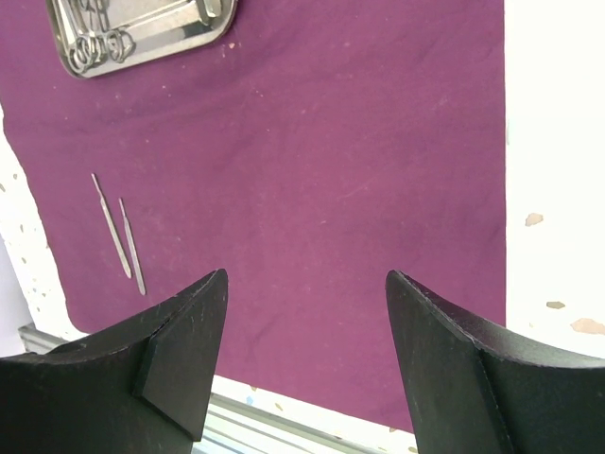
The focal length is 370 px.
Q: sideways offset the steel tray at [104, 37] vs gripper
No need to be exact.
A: 8 inches left
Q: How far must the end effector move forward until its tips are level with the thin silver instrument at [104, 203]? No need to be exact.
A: Roughly 9 inches
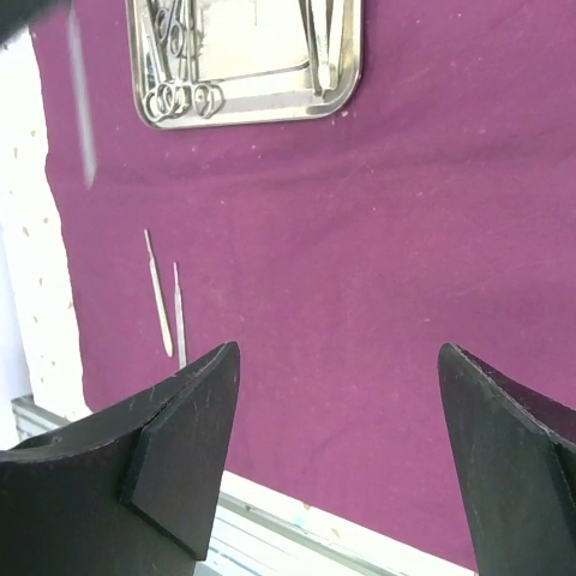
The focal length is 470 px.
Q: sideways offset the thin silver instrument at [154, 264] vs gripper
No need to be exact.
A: 8 inches left
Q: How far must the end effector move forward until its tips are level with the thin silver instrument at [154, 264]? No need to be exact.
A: Roughly 10 inches
